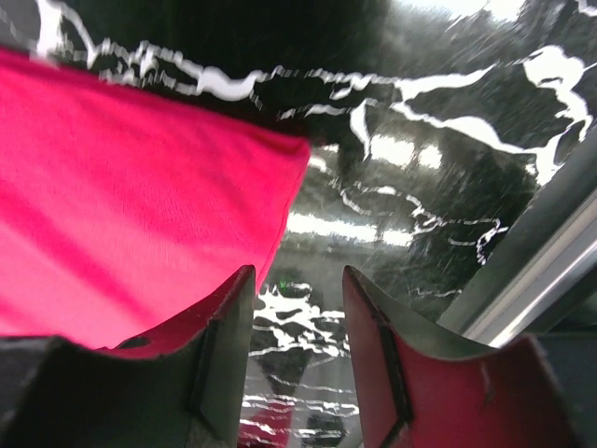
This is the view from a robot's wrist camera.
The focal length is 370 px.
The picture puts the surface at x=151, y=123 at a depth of 5.1 inches.
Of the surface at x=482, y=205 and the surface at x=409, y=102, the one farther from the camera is the surface at x=482, y=205.
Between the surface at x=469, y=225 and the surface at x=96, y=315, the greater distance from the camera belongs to the surface at x=96, y=315.
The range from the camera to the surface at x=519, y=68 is 4.6 inches.
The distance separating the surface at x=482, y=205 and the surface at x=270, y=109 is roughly 3.9 inches.
